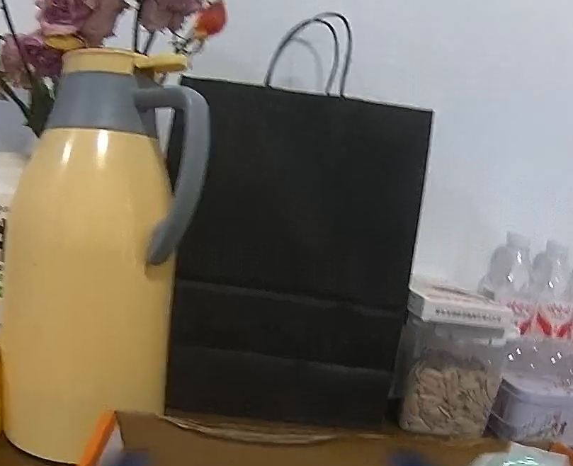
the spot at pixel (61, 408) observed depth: 347 mm
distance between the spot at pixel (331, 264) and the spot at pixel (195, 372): 169 mm
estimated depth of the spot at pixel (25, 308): 349 mm
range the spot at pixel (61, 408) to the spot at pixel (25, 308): 79 mm
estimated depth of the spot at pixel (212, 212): 507 mm
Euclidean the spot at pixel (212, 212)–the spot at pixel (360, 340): 190 mm
